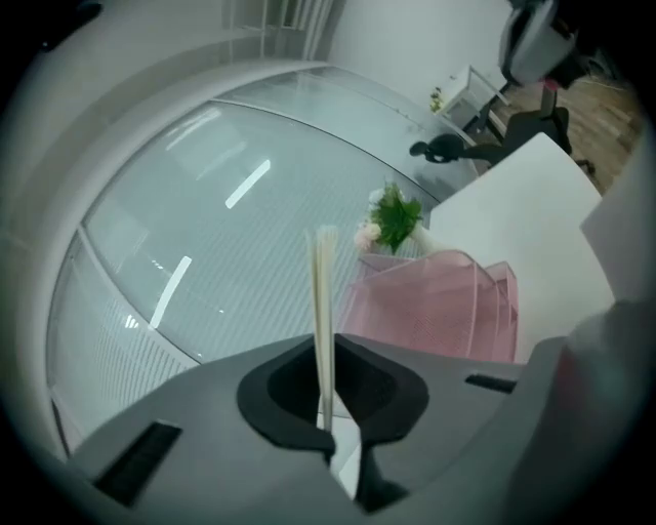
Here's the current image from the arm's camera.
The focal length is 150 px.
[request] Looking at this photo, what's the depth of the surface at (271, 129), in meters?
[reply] 0.613 meters
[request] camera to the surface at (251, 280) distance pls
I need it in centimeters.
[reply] 40.9 centimeters
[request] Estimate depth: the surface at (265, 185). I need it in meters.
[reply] 0.508 meters
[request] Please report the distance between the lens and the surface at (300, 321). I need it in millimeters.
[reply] 410 millimeters
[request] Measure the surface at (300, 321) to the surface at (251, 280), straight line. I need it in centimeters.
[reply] 18.0 centimeters
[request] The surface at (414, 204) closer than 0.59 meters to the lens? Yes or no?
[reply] yes
